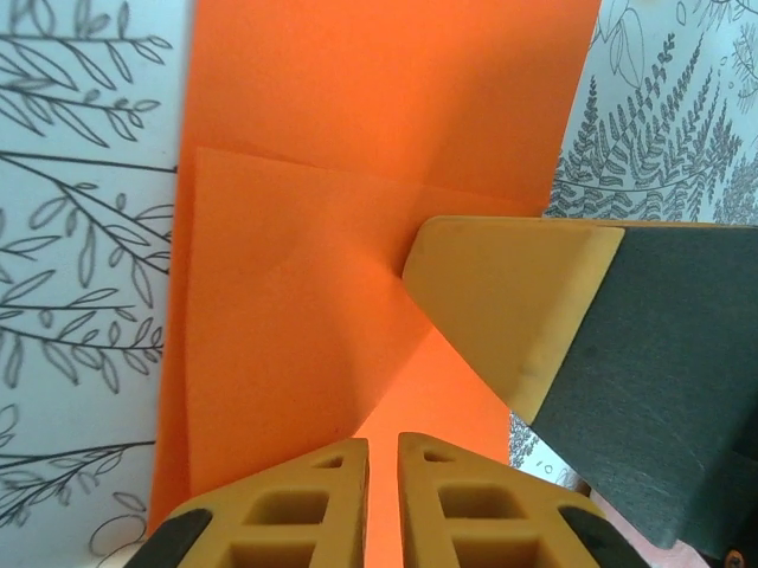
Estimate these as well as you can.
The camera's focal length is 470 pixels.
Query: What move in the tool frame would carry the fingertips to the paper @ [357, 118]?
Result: 0.5 cm left, then 6.3 cm up, then 2.0 cm forward
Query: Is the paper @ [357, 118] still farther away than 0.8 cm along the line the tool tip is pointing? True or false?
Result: True
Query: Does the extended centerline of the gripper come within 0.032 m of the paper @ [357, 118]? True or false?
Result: False
